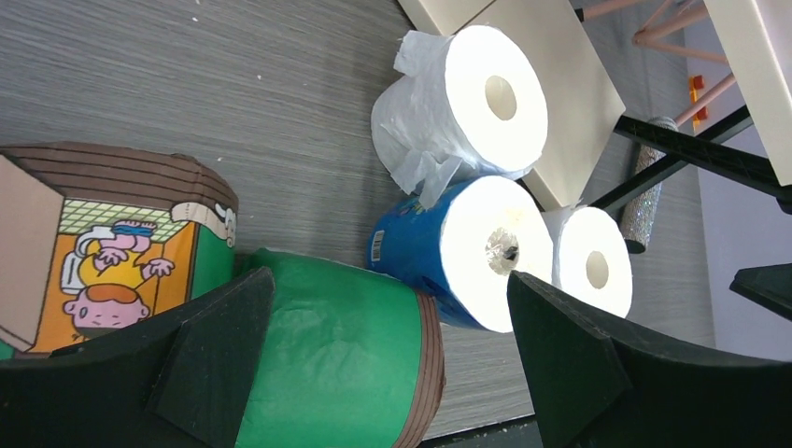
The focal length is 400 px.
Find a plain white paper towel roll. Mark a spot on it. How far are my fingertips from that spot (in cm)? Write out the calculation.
Where the fingertips would meet: pixel (387, 274), depth ≈ 14.9 cm
Plain white paper towel roll: pixel (460, 114), depth ≈ 27.7 cm
Forward = object depth - fingertip depth = 27.7 - 14.9 = 12.8 cm
Right of the fingertips ≈ 4.8 cm
Down from the fingertips ≈ -9.4 cm
Total distance = √(forward² + right² + down²) = √(12.8² + 4.8² + (-9.4)²) = 16.6 cm
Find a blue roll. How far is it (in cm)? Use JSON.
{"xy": [449, 247], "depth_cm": 25.8}
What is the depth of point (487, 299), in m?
0.270
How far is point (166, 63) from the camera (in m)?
0.271
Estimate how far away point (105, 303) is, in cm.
15.0
